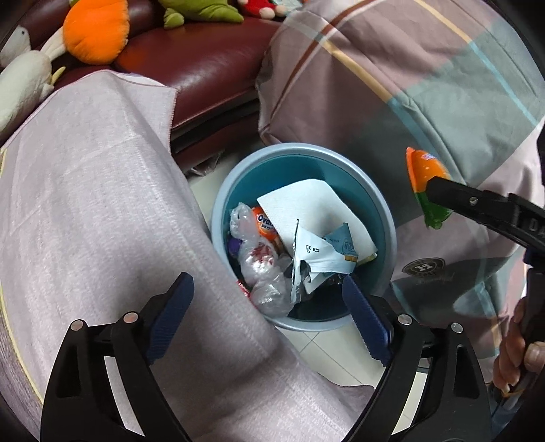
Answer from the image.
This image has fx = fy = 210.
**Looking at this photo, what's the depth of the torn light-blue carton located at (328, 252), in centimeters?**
18.3cm

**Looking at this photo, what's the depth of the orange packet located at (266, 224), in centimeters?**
24.5cm

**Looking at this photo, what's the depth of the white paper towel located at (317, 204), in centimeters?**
26.8cm

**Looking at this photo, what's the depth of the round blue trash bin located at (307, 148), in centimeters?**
26.5cm

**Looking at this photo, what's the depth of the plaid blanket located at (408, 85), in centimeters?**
18.2cm

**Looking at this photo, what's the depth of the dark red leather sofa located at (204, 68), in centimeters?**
34.9cm

